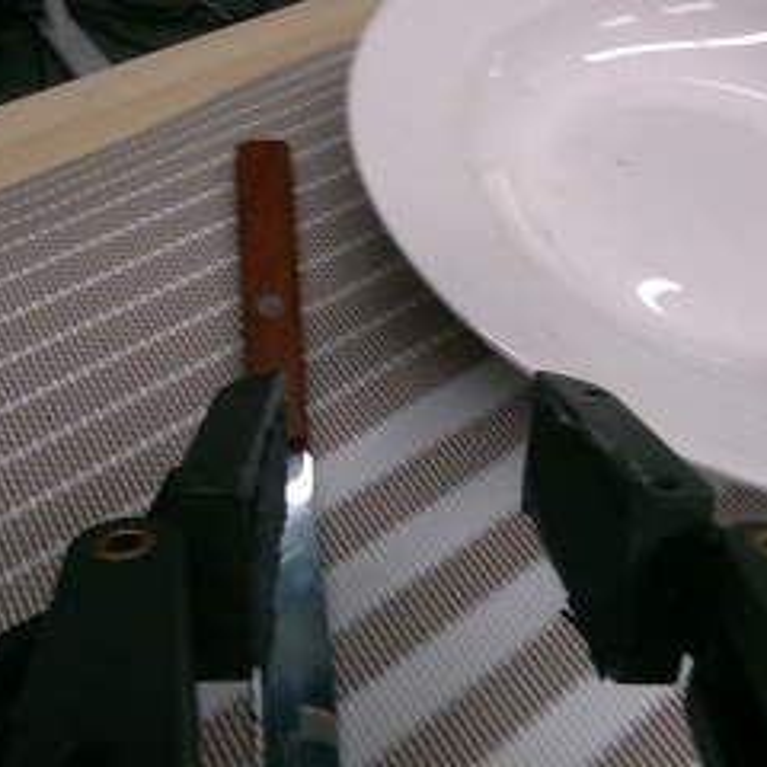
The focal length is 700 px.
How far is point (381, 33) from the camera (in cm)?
18.2
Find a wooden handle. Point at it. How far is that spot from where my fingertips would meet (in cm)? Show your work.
Where the fingertips would meet: pixel (407, 429), depth ≈ 11.4 cm
Wooden handle: pixel (270, 292), depth ≈ 16.9 cm
Forward = object depth − fingertip depth = 16.9 − 11.4 = 5.5 cm
Right of the fingertips ≈ -2.9 cm
Down from the fingertips ≈ -3.0 cm
Distance = √(forward² + right² + down²) = √(5.5² + (-2.9)² + (-3.0)²) = 6.9 cm
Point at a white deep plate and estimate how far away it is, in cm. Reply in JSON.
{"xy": [698, 186], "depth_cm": 19.5}
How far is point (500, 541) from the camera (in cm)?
14.8
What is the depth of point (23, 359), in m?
0.167
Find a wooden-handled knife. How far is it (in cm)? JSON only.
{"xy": [298, 727], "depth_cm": 12.6}
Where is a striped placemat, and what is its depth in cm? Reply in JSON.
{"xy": [17, 327], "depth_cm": 17.2}
